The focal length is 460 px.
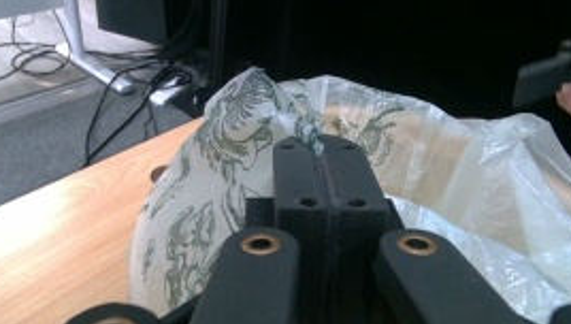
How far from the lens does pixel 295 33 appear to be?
1635 millimetres

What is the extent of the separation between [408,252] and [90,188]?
588mm

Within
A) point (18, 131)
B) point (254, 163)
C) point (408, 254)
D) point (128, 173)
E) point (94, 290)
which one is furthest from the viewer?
point (18, 131)

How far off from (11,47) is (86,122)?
2.216 ft

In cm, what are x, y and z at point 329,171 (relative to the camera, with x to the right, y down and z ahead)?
(1.0, 0.2, 10.5)

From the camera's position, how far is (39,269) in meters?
0.487

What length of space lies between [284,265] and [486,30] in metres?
1.317

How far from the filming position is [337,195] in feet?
0.306

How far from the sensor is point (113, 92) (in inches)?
76.49

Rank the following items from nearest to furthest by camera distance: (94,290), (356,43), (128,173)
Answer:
(94,290), (128,173), (356,43)

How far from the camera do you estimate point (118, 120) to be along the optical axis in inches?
70.93

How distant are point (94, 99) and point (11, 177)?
52.7 centimetres

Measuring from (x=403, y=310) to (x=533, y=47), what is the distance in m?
1.295

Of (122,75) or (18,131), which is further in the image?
(122,75)

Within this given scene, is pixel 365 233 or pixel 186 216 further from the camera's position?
pixel 186 216

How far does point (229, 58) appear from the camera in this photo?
68.41 inches

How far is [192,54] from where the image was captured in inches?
79.94

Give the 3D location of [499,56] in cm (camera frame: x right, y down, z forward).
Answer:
(56.3, -27.7, 122.8)

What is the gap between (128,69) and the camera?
205.0 centimetres

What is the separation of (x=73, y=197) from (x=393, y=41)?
1.105 meters

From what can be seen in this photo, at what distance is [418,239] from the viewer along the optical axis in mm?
81

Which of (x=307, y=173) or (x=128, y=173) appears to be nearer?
(x=307, y=173)

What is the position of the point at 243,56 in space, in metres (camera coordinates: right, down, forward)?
(-0.157, -0.397, 1.776)
